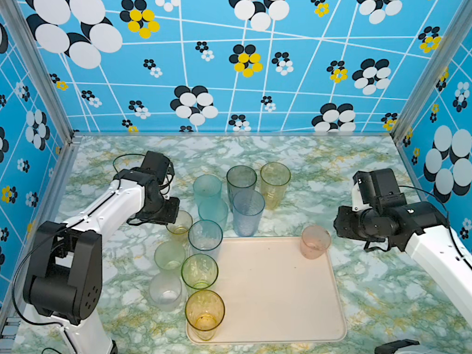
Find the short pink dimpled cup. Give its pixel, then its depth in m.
(314, 241), 0.944 m
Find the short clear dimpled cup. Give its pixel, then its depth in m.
(166, 292), 0.874 m
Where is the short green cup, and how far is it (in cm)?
(169, 255), 95.5 cm
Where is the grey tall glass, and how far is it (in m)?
(237, 178), 0.962 m
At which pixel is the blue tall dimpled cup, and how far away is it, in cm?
(247, 208), 95.5 cm
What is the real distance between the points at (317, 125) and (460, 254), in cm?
80.2
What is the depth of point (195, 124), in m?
1.254
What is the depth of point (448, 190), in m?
1.007
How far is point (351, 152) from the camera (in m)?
1.176
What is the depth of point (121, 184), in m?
0.646
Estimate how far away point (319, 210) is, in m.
1.042
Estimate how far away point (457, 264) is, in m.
0.484
